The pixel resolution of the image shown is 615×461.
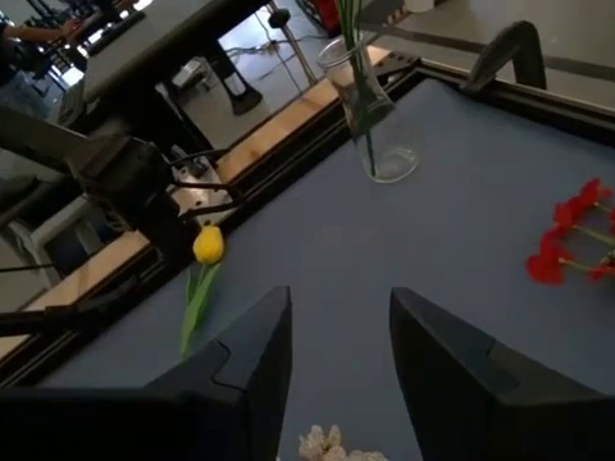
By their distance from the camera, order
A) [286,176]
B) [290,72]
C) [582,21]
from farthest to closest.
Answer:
[290,72]
[582,21]
[286,176]

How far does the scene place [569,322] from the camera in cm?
26.8

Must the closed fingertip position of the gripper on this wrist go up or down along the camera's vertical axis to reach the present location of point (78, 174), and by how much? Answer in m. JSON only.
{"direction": "up", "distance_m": 0.076}

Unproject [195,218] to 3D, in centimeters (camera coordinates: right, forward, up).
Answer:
(-13.8, 51.1, 1.5)

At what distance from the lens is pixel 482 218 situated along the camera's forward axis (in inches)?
13.85

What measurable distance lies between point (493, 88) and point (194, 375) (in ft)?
1.518

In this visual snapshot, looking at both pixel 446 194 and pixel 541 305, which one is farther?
pixel 446 194

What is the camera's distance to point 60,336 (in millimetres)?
516

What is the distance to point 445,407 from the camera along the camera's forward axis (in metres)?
0.073

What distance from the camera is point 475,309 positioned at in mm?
303

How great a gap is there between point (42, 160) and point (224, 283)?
24.7 centimetres

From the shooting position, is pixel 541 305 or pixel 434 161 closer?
pixel 541 305

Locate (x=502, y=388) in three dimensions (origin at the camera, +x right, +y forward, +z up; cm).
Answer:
(2.8, 5.9, -2.2)

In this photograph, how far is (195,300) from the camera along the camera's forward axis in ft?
1.414

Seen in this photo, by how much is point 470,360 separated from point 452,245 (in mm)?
298

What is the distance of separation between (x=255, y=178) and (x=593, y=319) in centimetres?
40.1

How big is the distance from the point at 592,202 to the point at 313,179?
28.7cm

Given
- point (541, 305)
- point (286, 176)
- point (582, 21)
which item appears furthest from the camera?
point (582, 21)

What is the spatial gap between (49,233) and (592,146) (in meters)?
1.346

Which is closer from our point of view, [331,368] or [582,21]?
[331,368]

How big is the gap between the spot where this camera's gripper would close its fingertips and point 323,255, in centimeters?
30.3

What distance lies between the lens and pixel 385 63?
57.0 centimetres

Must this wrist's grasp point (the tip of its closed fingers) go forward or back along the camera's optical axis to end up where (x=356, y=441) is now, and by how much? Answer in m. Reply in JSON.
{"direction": "forward", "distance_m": 0.173}

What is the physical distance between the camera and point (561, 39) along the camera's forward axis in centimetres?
182.4

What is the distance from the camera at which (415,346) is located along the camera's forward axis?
85 millimetres

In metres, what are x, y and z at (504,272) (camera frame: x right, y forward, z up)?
(0.147, 0.311, -0.031)

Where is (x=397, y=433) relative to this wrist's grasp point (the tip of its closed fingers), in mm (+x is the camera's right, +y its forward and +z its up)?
(50, 163, -115)
